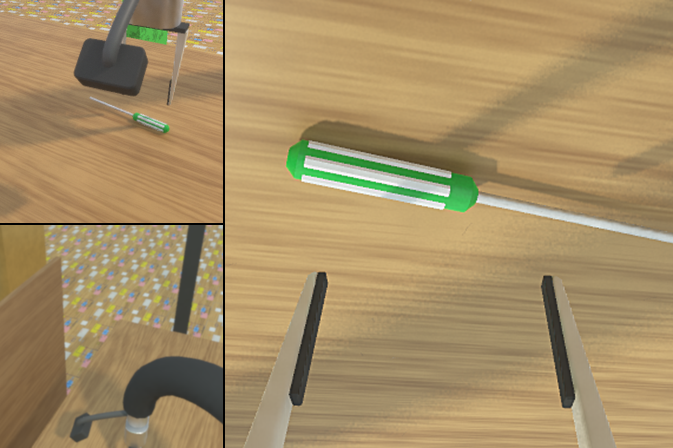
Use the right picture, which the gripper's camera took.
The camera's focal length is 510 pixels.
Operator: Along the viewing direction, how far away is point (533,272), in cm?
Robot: 20.0 centimetres
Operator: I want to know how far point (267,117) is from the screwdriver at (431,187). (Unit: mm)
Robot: 51 millimetres
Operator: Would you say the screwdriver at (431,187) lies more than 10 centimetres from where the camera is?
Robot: yes
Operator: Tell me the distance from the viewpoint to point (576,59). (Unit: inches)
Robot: 5.4 inches
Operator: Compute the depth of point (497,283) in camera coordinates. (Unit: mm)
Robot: 203 millimetres
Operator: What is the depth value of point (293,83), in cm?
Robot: 13.7 centimetres
